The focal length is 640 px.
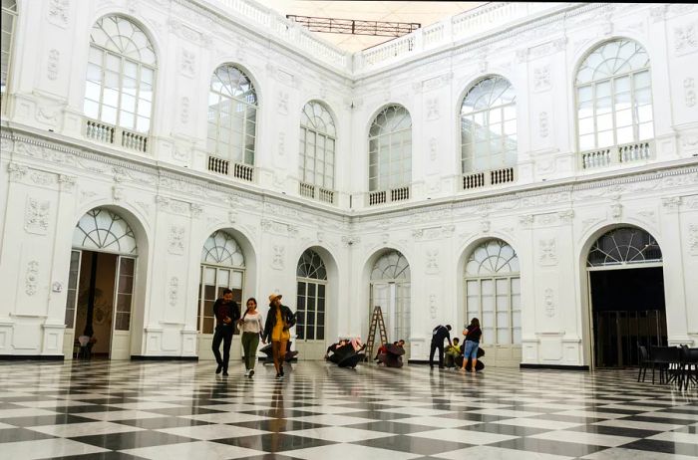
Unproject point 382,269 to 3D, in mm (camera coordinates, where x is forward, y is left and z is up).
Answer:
(21594, -1122, -1323)

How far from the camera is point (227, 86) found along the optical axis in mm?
19062

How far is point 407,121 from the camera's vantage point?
21.5 m

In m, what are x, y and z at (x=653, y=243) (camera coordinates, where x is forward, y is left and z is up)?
(15.95, -7.55, -0.33)

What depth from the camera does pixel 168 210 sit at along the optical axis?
16719 mm

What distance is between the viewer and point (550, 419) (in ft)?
16.7

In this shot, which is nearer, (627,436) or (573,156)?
(627,436)

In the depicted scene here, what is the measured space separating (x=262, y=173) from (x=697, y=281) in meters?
11.9

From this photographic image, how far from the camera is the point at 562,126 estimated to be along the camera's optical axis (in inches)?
698

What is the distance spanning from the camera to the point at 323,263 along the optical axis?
2175cm

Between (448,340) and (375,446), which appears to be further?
(448,340)

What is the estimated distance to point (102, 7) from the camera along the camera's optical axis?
15820 millimetres

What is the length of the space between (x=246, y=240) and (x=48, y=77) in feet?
22.3

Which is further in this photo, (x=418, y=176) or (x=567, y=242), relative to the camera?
(x=418, y=176)

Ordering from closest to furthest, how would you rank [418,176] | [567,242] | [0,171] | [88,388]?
1. [88,388]
2. [0,171]
3. [567,242]
4. [418,176]

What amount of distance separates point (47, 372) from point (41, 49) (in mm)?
8149

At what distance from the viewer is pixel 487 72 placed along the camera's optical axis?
19.6m

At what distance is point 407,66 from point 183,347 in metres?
11.6

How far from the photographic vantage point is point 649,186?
52.3ft

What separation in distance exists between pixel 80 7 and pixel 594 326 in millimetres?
15625

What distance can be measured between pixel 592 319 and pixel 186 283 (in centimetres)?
1074

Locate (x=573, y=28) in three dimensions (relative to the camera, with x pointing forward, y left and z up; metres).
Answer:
(17.91, -6.26, 5.62)

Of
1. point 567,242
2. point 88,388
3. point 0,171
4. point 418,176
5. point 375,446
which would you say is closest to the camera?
point 375,446
